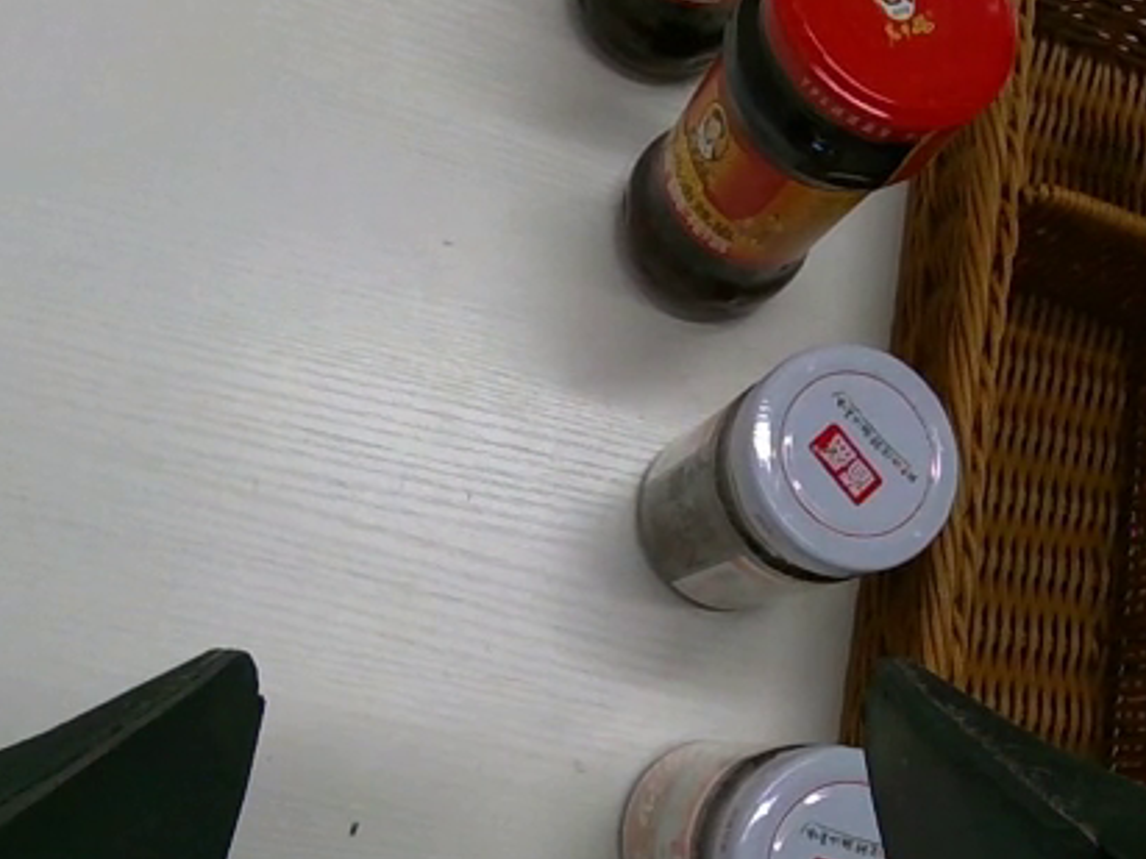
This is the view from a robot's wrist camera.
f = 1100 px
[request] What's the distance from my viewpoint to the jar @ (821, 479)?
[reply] 27.8 centimeters
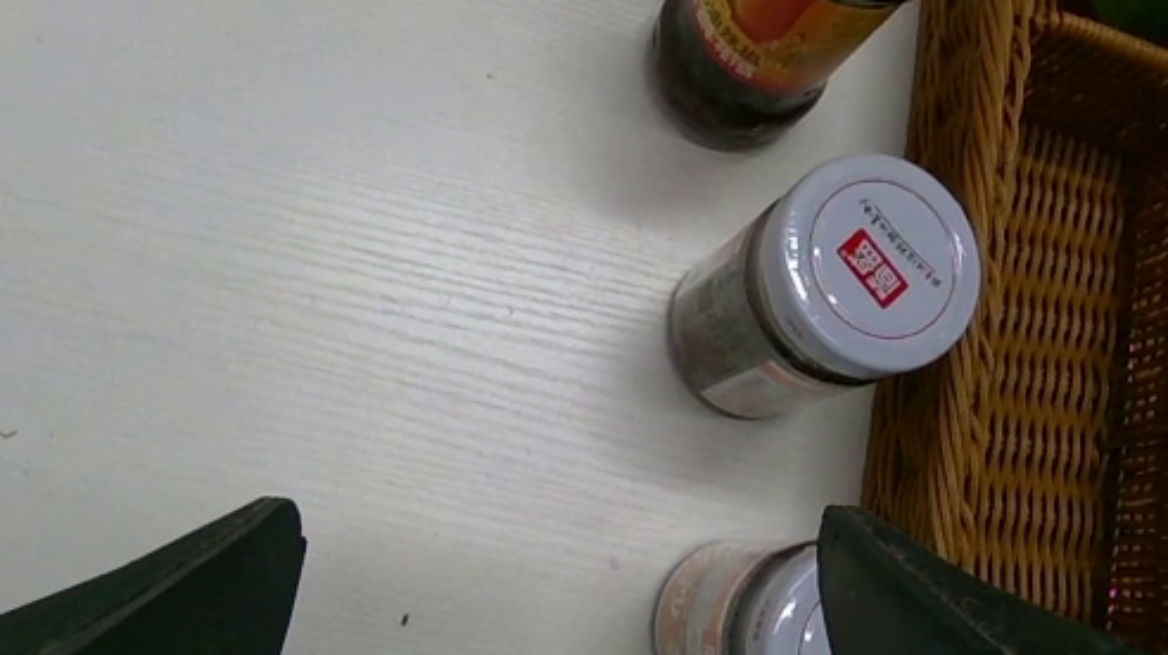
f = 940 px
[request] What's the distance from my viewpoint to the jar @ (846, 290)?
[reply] 24.5 centimeters
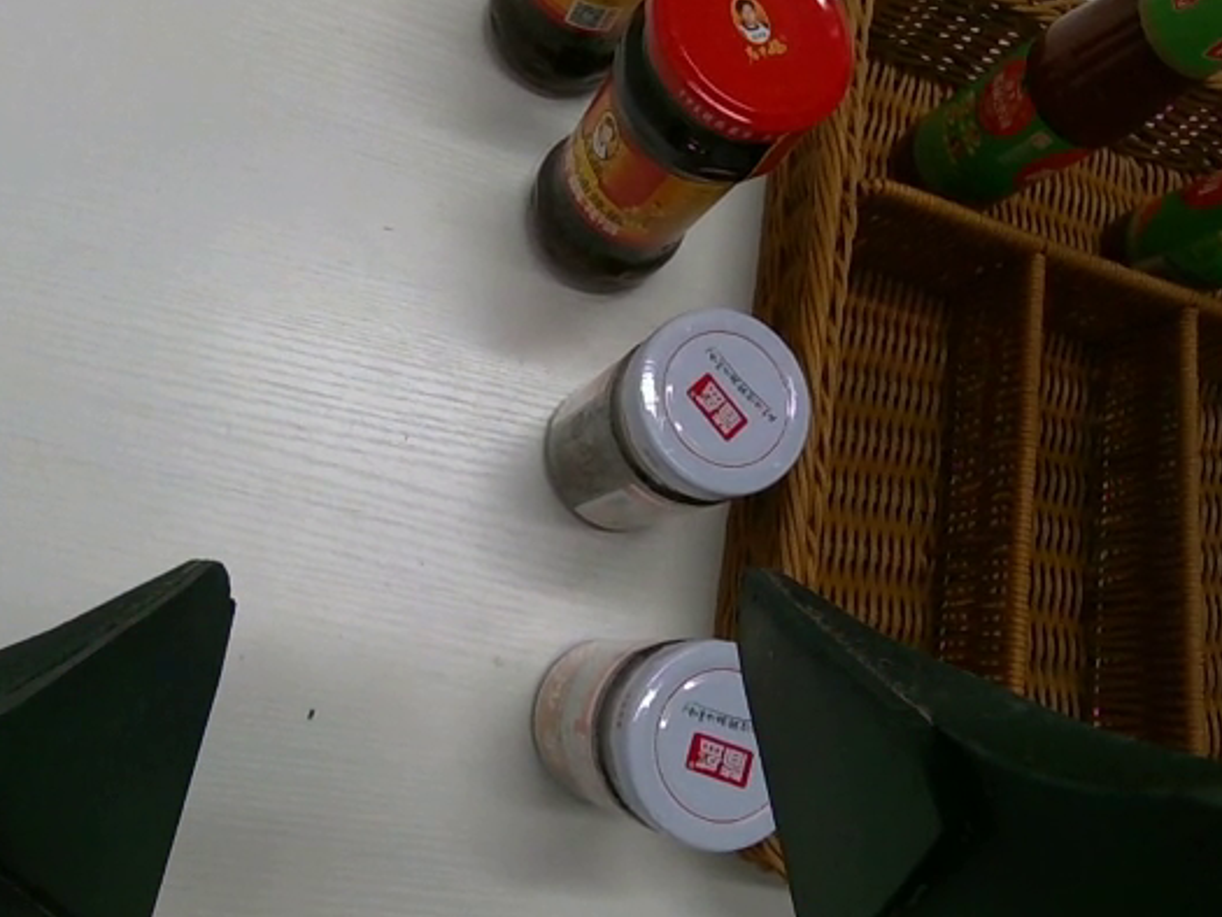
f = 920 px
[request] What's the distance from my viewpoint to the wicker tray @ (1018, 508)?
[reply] 35.6 centimeters
